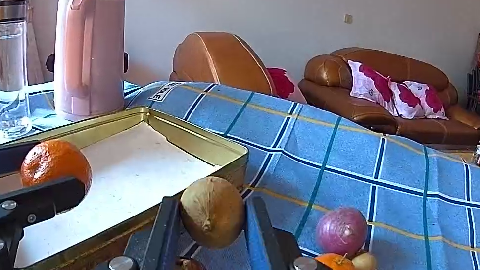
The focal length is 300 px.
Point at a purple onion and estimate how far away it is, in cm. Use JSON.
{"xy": [342, 227], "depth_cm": 24.1}
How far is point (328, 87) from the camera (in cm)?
239.4
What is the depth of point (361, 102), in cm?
208.1
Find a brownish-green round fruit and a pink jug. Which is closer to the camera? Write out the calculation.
Brownish-green round fruit: pixel (212, 205), depth ≈ 11.2 cm
Pink jug: pixel (88, 44), depth ≈ 43.9 cm
Compare the depths: 11.2 < 43.9
Answer: brownish-green round fruit
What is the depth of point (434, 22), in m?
2.697
